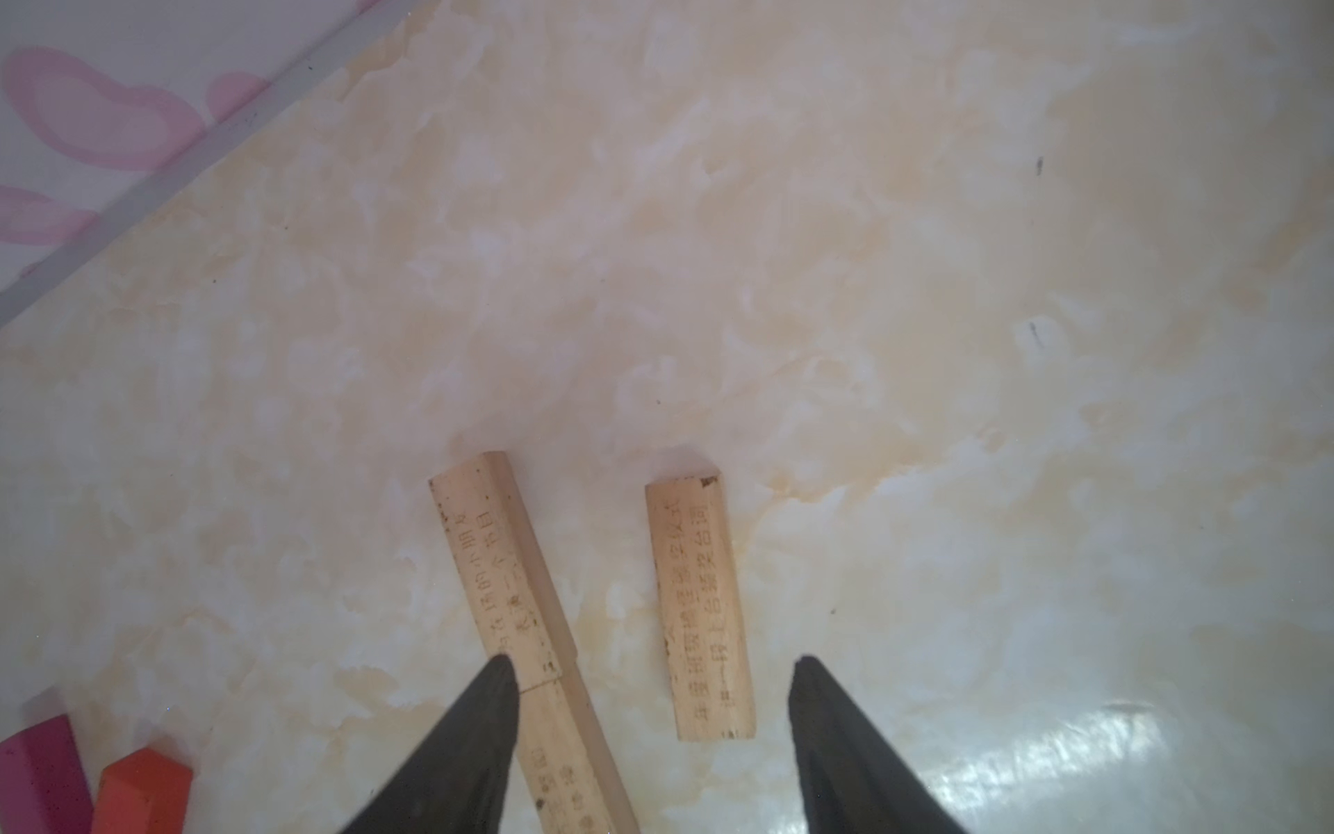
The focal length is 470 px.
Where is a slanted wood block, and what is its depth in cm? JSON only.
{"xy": [563, 751], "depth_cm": 15.1}
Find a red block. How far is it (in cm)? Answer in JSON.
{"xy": [146, 783], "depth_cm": 19.0}
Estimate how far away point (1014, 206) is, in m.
0.143
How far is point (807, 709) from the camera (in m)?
0.085
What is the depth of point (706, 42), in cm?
16.4
